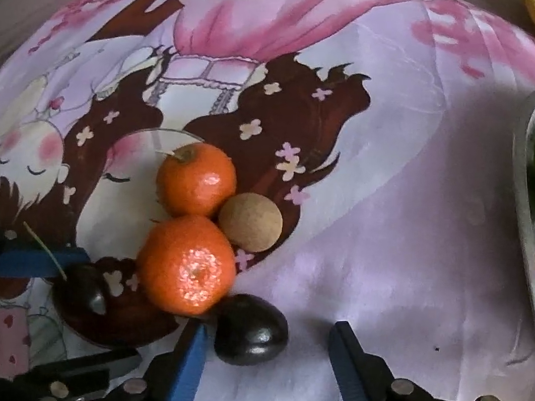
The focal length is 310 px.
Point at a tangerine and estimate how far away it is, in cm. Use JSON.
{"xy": [187, 267], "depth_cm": 11.3}
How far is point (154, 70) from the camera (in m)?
0.180
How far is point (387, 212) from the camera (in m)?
0.134
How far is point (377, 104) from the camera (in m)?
0.151
